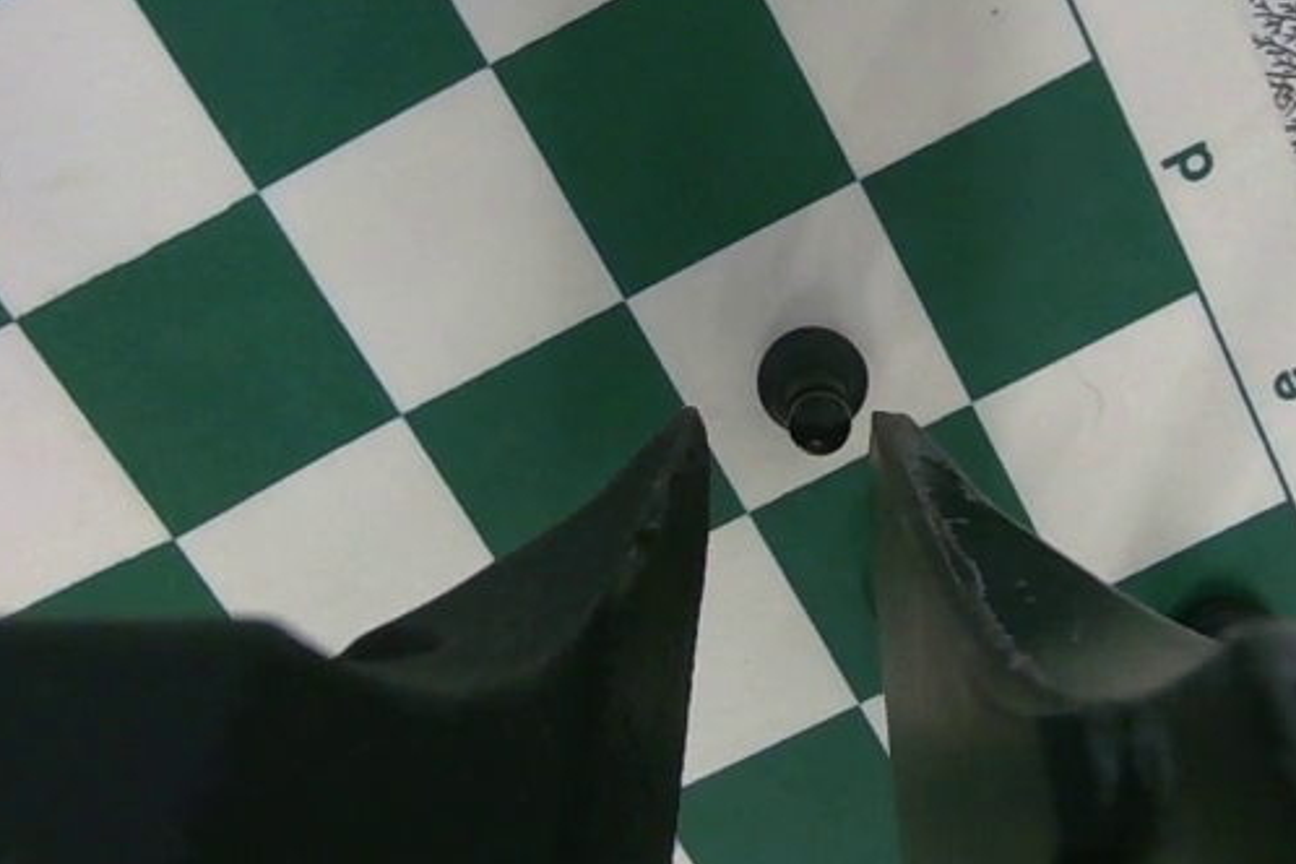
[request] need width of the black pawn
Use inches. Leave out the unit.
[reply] 0.6
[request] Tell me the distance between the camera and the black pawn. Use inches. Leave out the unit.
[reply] 6.4
